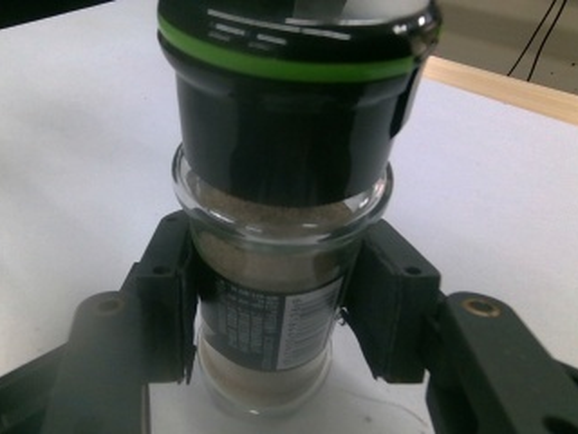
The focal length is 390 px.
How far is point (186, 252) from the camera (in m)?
0.08
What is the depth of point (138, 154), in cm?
21.6
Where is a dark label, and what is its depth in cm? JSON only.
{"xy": [270, 328], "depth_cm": 7.3}
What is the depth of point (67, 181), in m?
0.20
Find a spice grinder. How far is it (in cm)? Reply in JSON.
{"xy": [297, 67], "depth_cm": 4.0}
